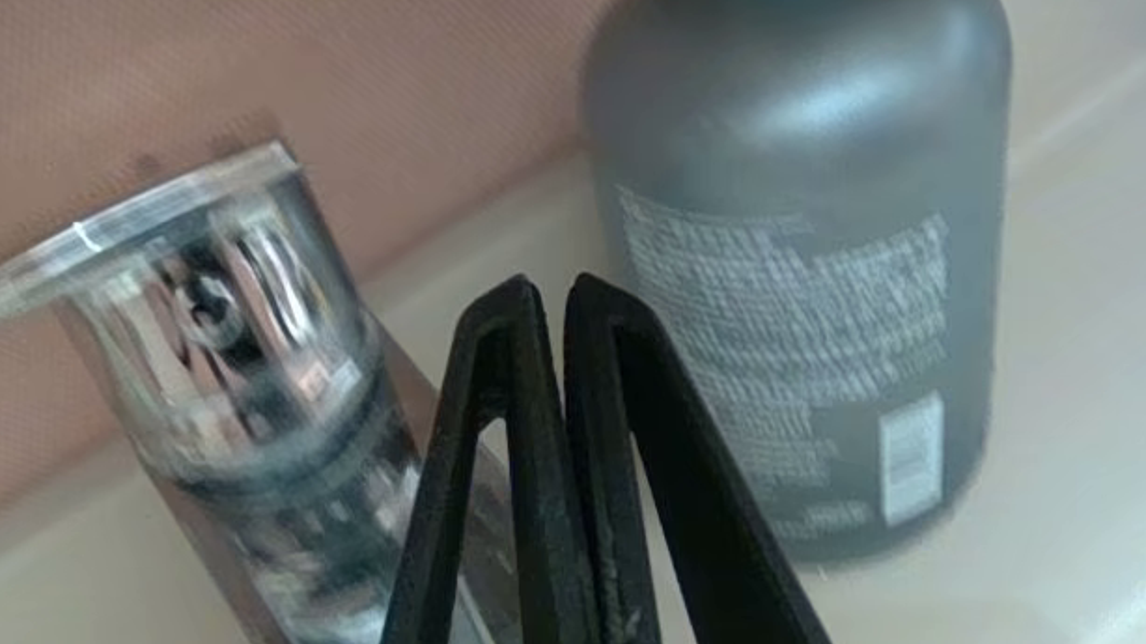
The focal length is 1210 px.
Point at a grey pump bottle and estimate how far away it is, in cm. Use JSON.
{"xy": [796, 64], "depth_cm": 19.7}
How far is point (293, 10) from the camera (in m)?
0.242
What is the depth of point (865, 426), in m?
0.239
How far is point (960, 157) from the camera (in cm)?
20.4
